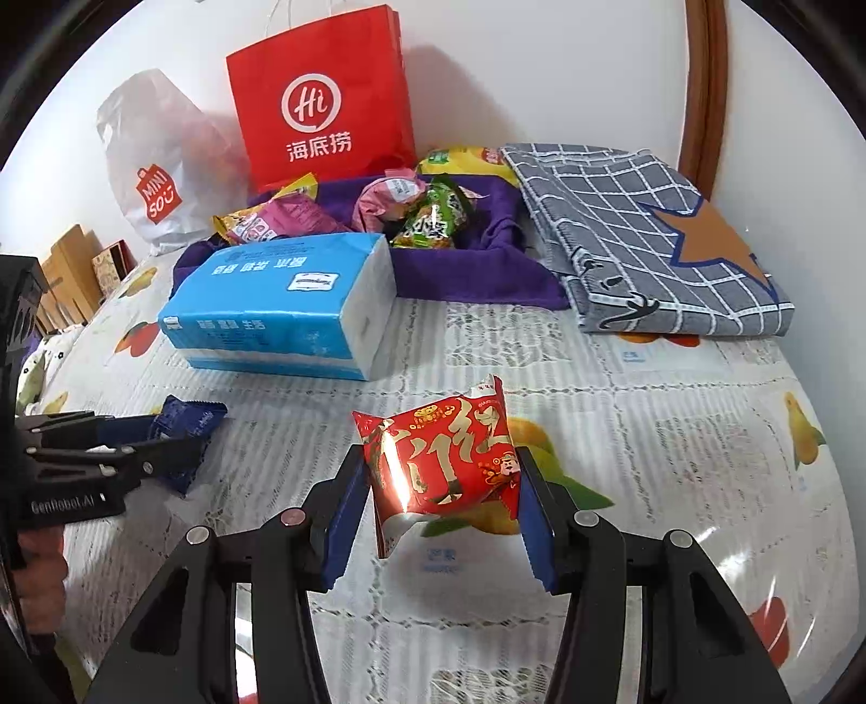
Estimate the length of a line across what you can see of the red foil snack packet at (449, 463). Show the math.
Physical span ~ 4.7 cm
Edge pixels: (372, 484), (512, 446)
Apparent span = sqrt((512 - 372)**2 + (484 - 446)**2) = 145 px
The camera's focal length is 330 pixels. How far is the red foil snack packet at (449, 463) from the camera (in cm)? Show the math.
Depth = focal length * physical span / apparent span = 330 * 4.7 / 145 = 10.7 cm
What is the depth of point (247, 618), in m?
0.10
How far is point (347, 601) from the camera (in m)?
0.11
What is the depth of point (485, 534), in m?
0.13
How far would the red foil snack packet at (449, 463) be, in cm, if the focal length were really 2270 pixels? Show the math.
Depth = focal length * physical span / apparent span = 2270 * 4.7 / 145 = 73.6 cm
